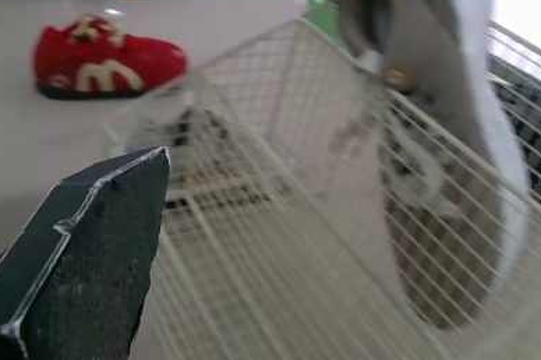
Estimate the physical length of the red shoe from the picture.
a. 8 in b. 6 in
b
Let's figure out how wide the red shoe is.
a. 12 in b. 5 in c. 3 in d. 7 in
c
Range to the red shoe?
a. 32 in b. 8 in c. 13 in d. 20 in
d
